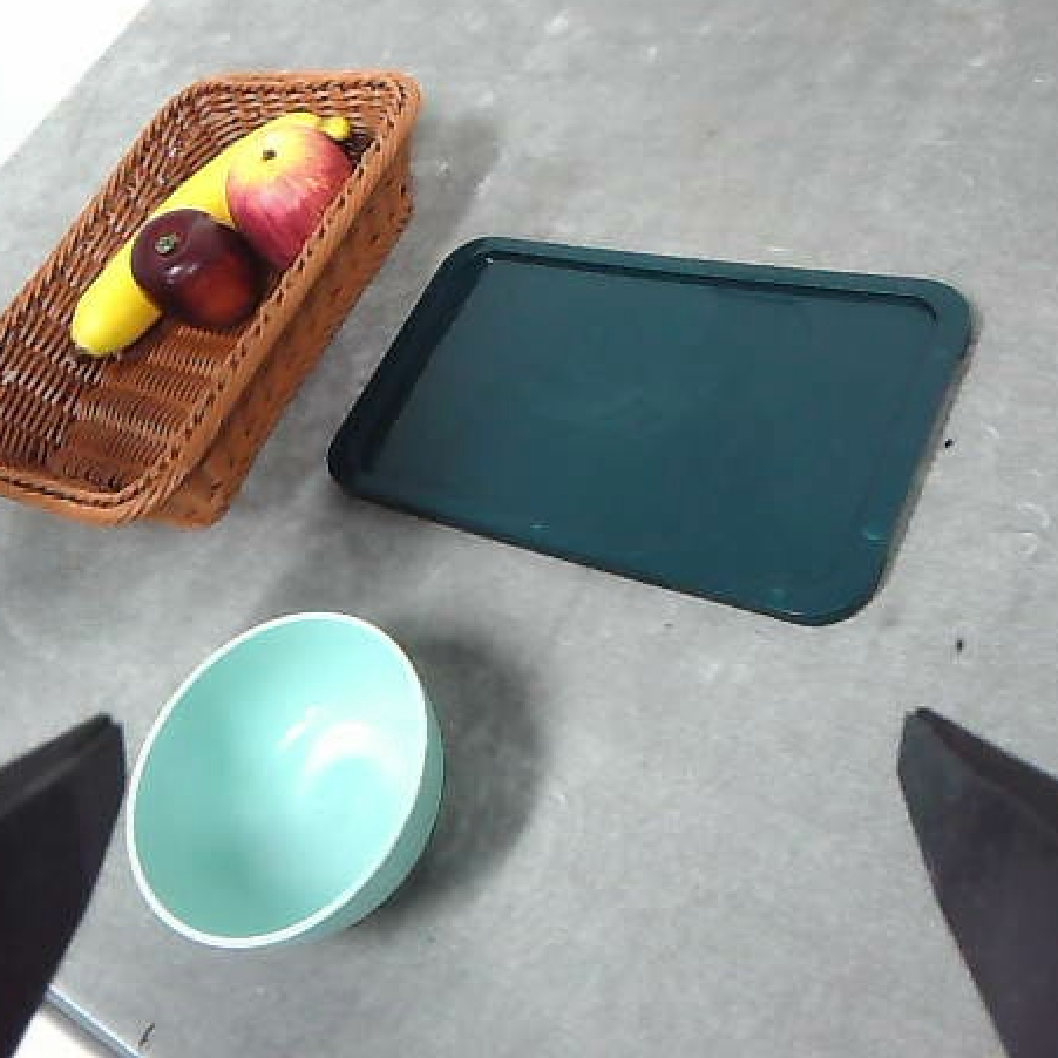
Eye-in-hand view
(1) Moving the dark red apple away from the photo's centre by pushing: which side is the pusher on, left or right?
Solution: right
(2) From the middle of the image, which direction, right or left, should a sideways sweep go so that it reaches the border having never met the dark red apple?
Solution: right
